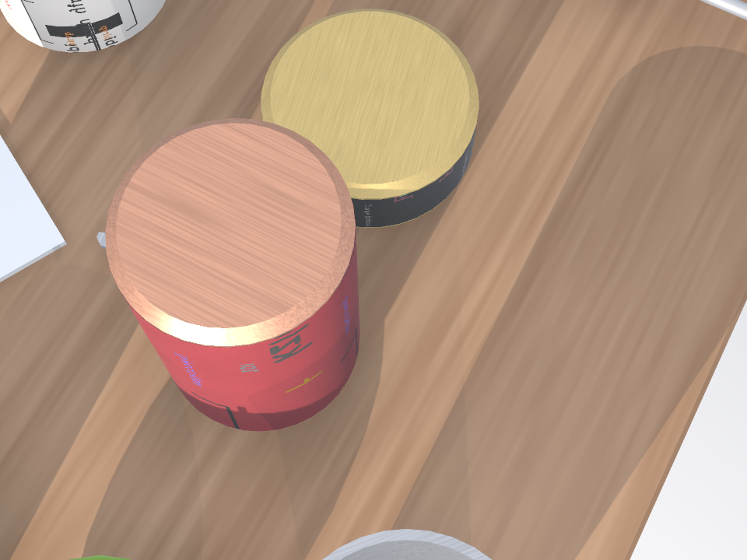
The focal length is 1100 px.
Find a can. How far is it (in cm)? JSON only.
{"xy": [379, 108], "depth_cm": 42.1}
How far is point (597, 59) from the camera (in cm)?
47.0
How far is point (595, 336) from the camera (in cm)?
42.4
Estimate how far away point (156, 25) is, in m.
0.48
